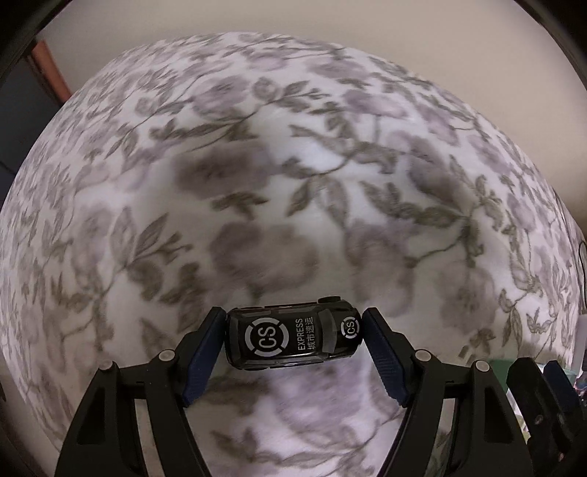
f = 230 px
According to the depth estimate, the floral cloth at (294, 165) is 151 millimetres from the camera.
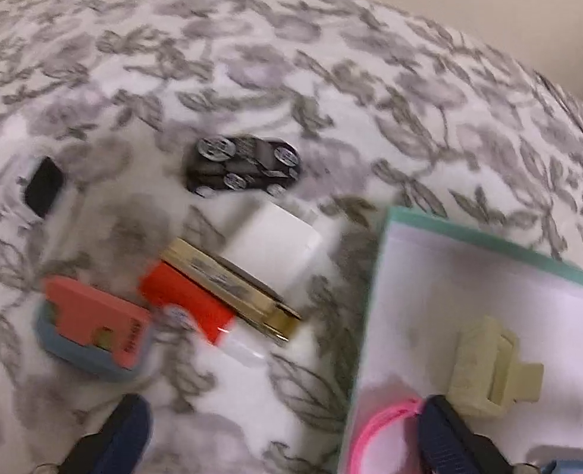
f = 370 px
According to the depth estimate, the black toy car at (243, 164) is 211 millimetres from the camera.
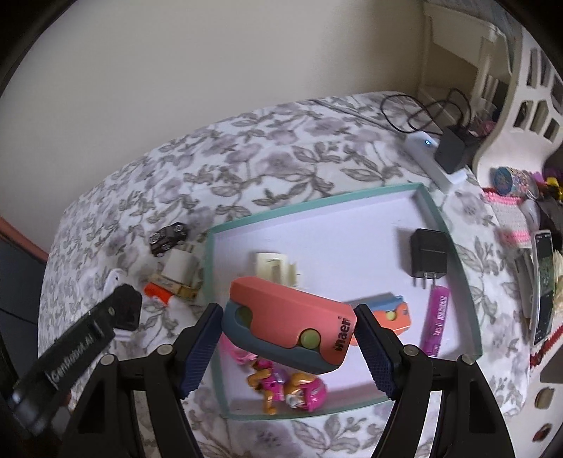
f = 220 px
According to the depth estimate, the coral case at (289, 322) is 101 millimetres from the camera.
